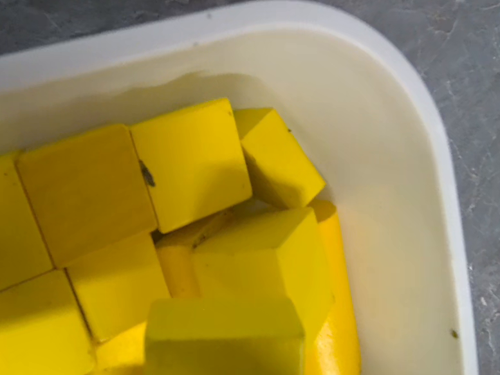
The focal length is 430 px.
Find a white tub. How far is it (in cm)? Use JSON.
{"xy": [336, 78], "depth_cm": 11.1}
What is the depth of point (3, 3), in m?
0.129
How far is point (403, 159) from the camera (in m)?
0.118
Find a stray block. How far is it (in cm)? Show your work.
Pixel: (83, 182)
Edge pixels: (69, 137), (106, 246)
Size in pixels = √((106 - 69)² + (246 - 137)²) = 115 px
Actual size ≈ 2.9 cm
Depth = focal length · actual size / size in pixels = 430 · 2.9 / 115 = 10.8 cm
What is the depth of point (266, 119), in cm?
13.1
